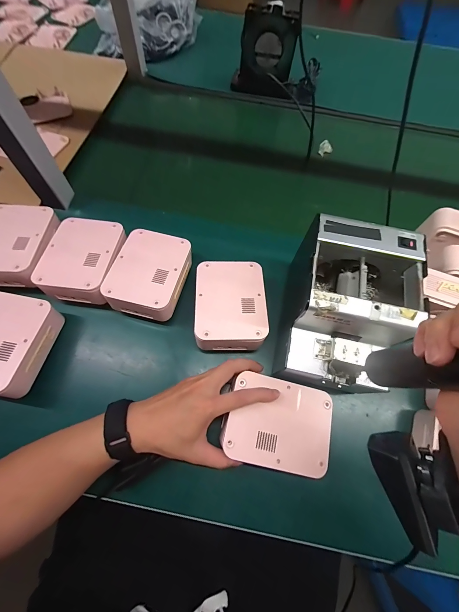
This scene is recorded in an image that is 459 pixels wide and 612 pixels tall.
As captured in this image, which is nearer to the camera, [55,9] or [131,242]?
[131,242]

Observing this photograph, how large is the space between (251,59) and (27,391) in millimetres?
804

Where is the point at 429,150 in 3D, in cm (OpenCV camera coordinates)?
(47.1, -36.6, 61.5)

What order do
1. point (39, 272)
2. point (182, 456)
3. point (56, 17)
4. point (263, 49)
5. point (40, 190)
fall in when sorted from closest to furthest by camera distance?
point (182, 456) → point (39, 272) → point (40, 190) → point (263, 49) → point (56, 17)

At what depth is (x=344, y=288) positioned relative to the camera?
31.8 cm

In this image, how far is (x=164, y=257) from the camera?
0.390 m

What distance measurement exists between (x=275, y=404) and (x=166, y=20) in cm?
95.2

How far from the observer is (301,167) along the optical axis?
0.577m

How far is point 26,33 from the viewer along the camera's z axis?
26.76 inches

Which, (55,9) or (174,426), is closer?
(174,426)

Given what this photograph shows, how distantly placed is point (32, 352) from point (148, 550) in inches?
12.63

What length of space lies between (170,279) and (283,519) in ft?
1.154

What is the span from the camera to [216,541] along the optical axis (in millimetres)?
396

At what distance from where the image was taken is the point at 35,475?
28.2cm

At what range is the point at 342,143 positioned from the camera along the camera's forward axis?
1.948ft

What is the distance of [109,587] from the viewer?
1.104ft

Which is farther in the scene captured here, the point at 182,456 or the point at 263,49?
the point at 263,49

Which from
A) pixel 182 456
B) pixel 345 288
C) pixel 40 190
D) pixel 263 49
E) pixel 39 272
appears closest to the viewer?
pixel 182 456

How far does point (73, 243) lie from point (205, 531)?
481mm

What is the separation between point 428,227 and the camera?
39.9cm

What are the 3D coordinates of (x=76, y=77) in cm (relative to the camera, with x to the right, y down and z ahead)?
(-38.1, -57.0, 65.0)

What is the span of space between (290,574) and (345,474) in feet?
0.631

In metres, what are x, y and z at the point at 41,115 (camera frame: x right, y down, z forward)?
(-0.392, -0.398, 0.544)
